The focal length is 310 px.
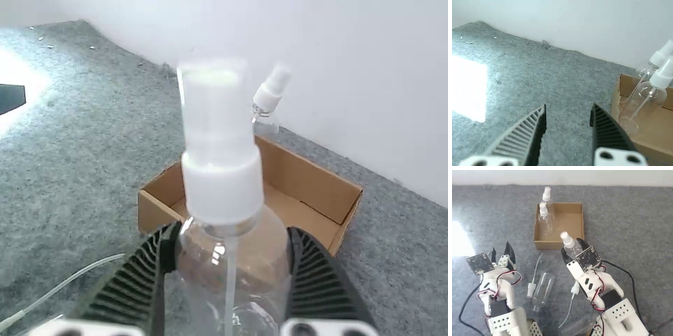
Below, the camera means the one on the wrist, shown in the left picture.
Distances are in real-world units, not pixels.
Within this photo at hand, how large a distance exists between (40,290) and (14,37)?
535 mm

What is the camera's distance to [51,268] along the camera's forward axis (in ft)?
0.837

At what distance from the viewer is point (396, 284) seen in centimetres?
31.5

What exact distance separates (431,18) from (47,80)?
52.1cm

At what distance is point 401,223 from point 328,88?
0.205 m

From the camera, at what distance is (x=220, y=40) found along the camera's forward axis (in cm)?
50.7

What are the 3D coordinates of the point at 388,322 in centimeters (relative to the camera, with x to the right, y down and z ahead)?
(14.1, 13.7, 28.1)

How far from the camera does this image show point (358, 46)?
40.5 cm

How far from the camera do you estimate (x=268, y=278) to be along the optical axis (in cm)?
10.5

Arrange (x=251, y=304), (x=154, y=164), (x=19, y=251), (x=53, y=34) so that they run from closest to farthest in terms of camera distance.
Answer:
1. (x=251, y=304)
2. (x=19, y=251)
3. (x=154, y=164)
4. (x=53, y=34)

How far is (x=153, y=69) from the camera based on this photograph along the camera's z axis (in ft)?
1.903

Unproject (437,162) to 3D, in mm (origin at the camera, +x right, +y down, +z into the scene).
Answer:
(274, -8, 419)

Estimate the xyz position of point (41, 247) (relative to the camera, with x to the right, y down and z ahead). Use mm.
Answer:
(-160, 67, 268)

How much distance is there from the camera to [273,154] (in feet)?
1.189

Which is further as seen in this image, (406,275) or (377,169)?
(377,169)

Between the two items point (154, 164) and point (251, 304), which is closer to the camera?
point (251, 304)

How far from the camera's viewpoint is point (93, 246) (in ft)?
0.913

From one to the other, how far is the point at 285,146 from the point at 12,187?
34.0 centimetres

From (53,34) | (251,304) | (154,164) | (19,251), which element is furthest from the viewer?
(53,34)

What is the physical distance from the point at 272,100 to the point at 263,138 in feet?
0.240

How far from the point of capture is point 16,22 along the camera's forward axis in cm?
81.7

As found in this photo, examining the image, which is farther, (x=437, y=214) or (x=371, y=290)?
(x=437, y=214)

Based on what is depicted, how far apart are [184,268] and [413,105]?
40.1cm
